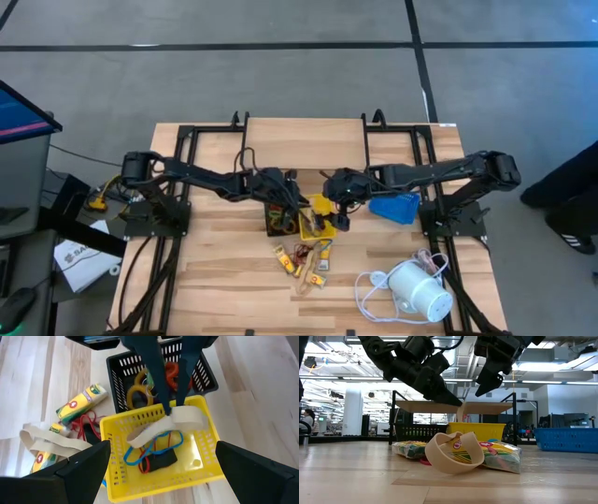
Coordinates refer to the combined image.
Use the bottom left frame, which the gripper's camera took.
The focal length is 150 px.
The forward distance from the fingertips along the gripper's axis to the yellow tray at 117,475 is 7.5 centimeters.
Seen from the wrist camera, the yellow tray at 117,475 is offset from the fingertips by 5.6 centimeters left.
